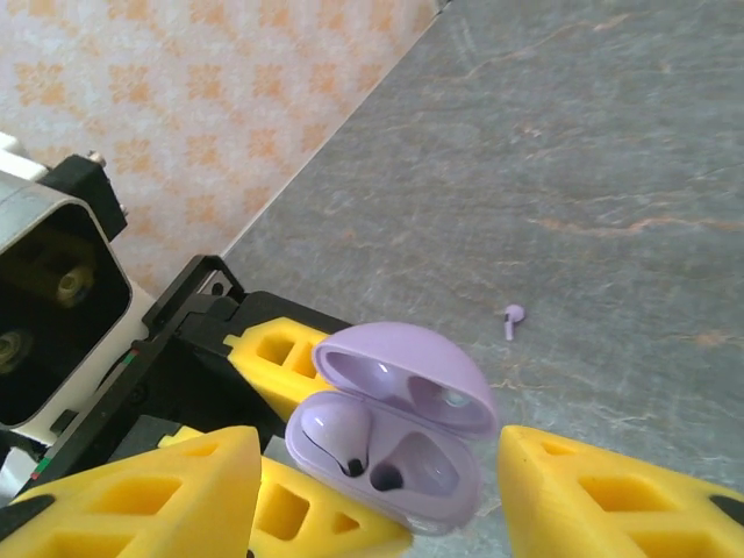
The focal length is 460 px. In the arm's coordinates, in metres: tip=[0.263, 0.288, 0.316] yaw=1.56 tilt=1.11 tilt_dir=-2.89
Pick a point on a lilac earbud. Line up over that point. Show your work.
Lilac earbud: pixel (337, 427)
Where the gripper would land: (411, 461)
Error right in the image: about -0.015 m
Error up in the image: about 0.008 m
Image right, in the arm's axes = (cos(yaw), sin(yaw)) = (cos(1.56), sin(1.56)) = (0.011, 1.000)
Image up, in the arm's axes = (-sin(yaw), cos(yaw)) = (-1.000, 0.011)
Move = error right * image right + error up * image up = -0.015 * (0.011, 1.000) + 0.008 * (-1.000, 0.011) = (-0.008, -0.015) m
Target = tip + move = (0.263, 0.288) + (-0.008, -0.015) = (0.255, 0.273) m
Length of the move = sqrt((-0.008)^2 + (-0.015)^2) = 0.017 m
Already lined up (within 0.02 m)? 0.017 < 0.02, so yes
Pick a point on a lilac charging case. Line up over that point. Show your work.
Lilac charging case: pixel (424, 392)
Where the gripper would land: (411, 461)
Error right in the image: about 0.006 m
Error up in the image: about 0.014 m
Image right, in the arm's axes = (cos(yaw), sin(yaw)) = (cos(1.56), sin(1.56)) = (0.011, 1.000)
Image up, in the arm's axes = (-sin(yaw), cos(yaw)) = (-1.000, 0.011)
Move = error right * image right + error up * image up = 0.006 * (0.011, 1.000) + 0.014 * (-1.000, 0.011) = (-0.014, 0.006) m
Target = tip + move = (0.263, 0.288) + (-0.014, 0.006) = (0.249, 0.294) m
Length of the move = sqrt((-0.014)^2 + 0.006^2) = 0.015 m
Already lined up (within 0.02 m)? 0.015 < 0.02, so yes
